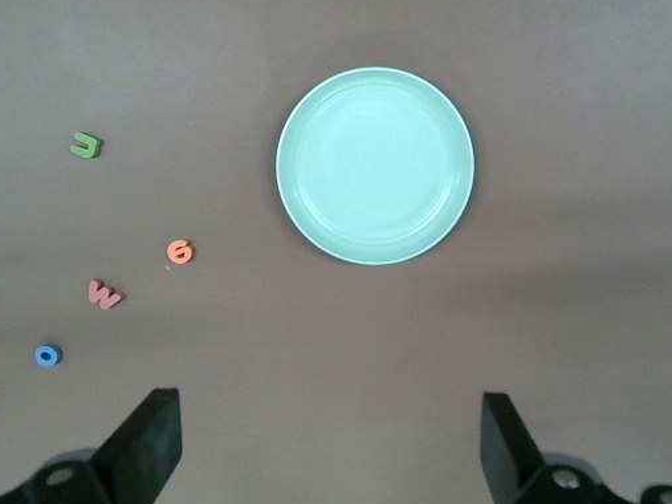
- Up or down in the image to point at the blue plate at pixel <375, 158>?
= up
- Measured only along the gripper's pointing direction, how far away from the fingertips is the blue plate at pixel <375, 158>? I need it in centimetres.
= 38.1
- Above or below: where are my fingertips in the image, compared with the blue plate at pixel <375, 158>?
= below
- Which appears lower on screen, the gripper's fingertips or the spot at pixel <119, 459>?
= the spot at pixel <119, 459>
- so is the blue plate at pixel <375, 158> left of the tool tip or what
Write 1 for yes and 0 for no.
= 0
